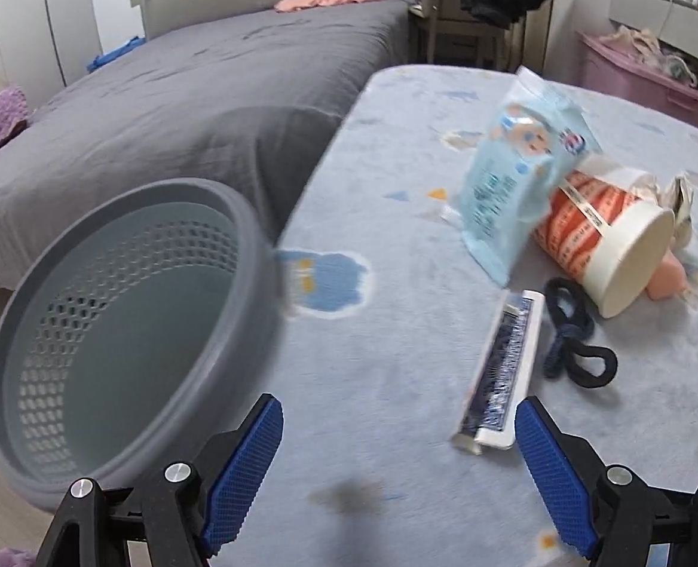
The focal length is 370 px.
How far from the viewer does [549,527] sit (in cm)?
10.9

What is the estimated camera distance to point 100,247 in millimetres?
293

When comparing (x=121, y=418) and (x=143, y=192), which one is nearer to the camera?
(x=143, y=192)

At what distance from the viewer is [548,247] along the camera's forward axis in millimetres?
190

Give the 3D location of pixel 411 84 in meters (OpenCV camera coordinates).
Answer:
(0.078, -0.277, 0.451)

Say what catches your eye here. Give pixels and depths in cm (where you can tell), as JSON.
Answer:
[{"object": "dark hair tie", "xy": [572, 333]}, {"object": "blue mattress", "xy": [410, 382], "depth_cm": 16.6}, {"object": "pale blue packet", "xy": [519, 190], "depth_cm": 17.4}, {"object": "flat white box", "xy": [500, 370], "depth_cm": 14.8}, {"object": "grey basket", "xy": [118, 321], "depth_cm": 33.0}]

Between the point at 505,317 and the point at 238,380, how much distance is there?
133mm

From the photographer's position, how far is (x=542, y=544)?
0.344 feet

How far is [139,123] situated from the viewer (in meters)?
0.397

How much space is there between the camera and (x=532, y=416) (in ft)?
0.304

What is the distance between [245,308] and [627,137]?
0.479 meters

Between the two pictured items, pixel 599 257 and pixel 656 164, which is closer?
pixel 599 257

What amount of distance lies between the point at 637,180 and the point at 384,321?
197mm

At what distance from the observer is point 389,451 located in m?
0.144

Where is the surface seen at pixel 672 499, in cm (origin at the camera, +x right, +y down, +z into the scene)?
(7.5, 5.1, 4.9)

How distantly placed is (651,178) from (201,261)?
377 millimetres

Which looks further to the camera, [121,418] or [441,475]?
[121,418]

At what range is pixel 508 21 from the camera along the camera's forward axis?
98.4 centimetres
